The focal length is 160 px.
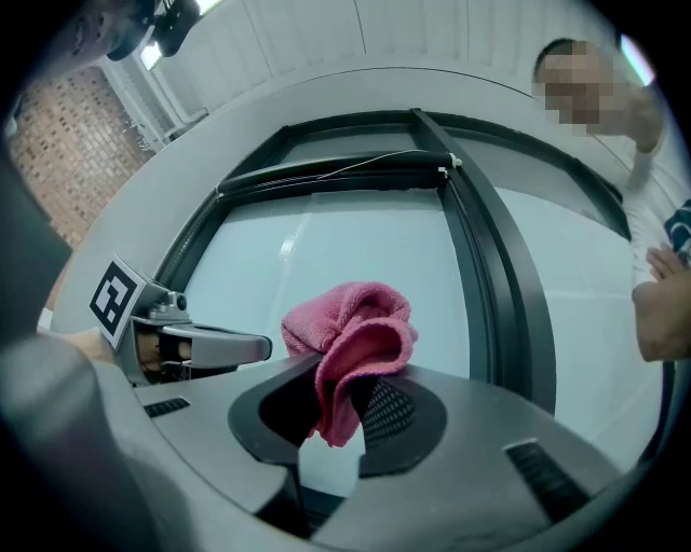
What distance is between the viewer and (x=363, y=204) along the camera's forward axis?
0.462 m

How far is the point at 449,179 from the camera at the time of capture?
35.3 cm

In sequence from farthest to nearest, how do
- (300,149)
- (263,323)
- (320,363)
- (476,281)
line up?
(300,149) → (263,323) → (476,281) → (320,363)

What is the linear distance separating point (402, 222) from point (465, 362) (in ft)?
1.133

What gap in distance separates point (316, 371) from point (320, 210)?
473 millimetres

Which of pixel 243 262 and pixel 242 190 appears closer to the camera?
pixel 243 262

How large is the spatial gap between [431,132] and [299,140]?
0.998 m

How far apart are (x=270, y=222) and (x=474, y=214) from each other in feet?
1.844

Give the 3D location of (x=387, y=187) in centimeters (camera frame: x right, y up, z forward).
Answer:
(13.6, 27.3, 46.6)

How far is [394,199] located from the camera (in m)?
0.450

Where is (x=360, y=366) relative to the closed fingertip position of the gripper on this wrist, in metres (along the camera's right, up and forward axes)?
(0.017, 0.000, -0.020)

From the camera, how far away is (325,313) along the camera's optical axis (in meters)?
0.096

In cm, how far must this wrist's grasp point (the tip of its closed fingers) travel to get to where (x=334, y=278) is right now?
25.4

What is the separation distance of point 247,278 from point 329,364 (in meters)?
0.406

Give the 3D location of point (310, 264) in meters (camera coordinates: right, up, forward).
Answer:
(-0.079, 0.023, 0.386)

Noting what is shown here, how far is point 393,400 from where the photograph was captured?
0.205ft

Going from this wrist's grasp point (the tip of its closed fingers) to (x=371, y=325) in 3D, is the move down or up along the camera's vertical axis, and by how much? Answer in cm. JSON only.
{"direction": "up", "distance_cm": 2.7}

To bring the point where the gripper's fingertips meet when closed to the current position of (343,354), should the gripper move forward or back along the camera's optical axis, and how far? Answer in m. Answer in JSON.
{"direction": "back", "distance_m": 0.022}

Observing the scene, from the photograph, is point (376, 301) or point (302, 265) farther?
point (302, 265)

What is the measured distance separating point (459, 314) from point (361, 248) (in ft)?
0.833

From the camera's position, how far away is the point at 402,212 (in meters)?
0.419

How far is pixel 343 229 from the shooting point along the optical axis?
0.425 m

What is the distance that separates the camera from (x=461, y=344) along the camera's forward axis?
0.241 meters

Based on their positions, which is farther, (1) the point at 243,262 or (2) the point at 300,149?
(2) the point at 300,149

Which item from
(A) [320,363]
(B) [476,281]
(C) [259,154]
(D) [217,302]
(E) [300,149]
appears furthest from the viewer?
(E) [300,149]

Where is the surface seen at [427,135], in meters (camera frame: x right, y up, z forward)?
(0.399, 0.665, 0.588)

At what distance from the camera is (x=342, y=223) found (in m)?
0.435
